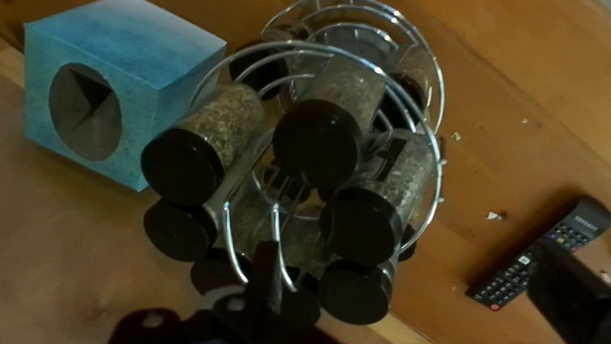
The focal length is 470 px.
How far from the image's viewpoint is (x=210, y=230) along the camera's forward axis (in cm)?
27.8

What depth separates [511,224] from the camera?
471 millimetres

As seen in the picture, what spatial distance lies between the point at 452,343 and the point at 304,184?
0.437m

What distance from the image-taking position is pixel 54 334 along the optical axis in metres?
0.378

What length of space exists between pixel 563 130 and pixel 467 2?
0.143 meters

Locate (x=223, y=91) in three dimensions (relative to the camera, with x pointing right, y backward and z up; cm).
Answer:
(-5.2, -29.9, 5.0)

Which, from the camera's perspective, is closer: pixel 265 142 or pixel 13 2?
pixel 265 142

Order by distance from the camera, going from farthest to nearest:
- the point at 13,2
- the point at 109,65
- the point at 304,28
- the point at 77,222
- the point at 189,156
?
the point at 13,2
the point at 77,222
the point at 304,28
the point at 109,65
the point at 189,156

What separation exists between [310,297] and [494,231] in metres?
0.277

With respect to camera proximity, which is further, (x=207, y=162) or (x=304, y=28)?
(x=304, y=28)

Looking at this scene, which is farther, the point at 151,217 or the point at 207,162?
the point at 151,217

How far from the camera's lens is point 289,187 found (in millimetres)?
253

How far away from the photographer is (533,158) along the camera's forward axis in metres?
0.431

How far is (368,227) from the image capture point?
0.242 m

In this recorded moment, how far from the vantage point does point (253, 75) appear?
0.318 m

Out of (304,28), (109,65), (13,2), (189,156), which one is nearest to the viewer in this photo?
(189,156)

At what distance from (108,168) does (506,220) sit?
388 mm

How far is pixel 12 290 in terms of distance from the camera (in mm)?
381

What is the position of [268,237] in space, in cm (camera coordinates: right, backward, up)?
(-2.4, -31.0, -4.4)

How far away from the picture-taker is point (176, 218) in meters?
0.278

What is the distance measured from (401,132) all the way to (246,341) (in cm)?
21.6

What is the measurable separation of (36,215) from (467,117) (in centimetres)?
40.3

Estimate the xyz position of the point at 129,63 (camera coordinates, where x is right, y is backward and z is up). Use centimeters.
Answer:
(-13.5, -36.8, 8.3)
